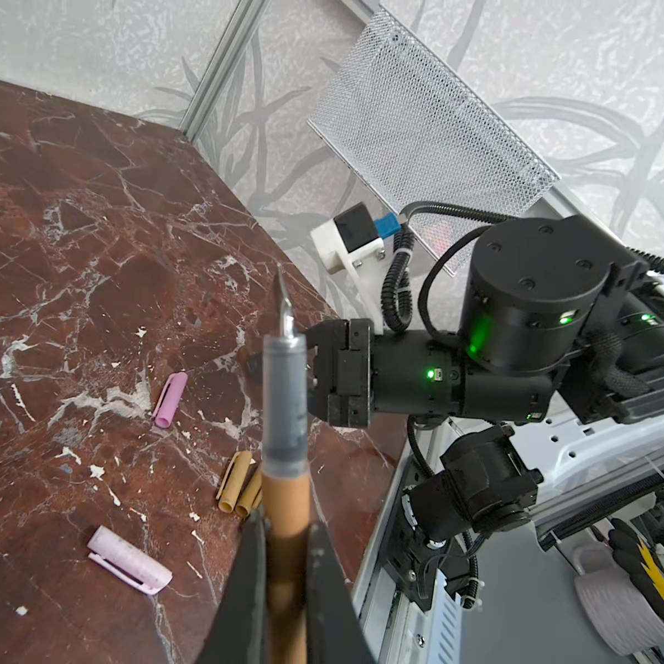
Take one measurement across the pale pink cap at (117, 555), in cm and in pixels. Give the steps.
Physical span ≈ 5.7 cm
Opposite edges: (91, 538), (164, 587)
Span in the image = √((164 − 91)² + (587 − 538)²) = 88 px
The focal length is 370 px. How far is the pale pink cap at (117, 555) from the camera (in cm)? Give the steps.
Distance from the camera = focal length × physical span / span in the image = 370 × 5.7 / 88 = 24.0 cm
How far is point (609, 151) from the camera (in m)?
0.549
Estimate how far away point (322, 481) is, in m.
0.411
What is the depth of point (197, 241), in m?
0.557
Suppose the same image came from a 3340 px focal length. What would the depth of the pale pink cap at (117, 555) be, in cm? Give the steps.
Distance from the camera = focal length × physical span / span in the image = 3340 × 5.7 / 88 = 216.3 cm
